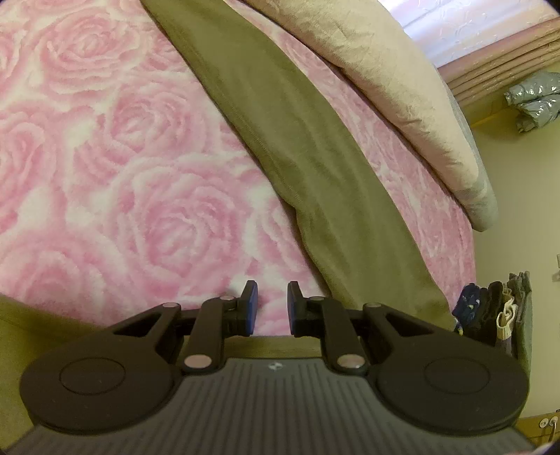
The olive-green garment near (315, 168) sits 27.0 cm from the camera.
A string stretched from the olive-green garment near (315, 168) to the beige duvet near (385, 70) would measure 28.7 cm.
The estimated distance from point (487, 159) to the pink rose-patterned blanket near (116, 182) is 197.5 cm.
